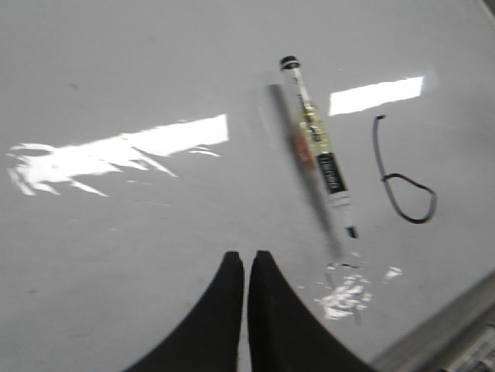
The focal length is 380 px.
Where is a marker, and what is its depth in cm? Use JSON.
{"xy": [312, 139], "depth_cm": 27.7}
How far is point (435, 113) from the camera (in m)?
0.371
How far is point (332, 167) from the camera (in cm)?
26.9
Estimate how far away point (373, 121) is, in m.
0.335
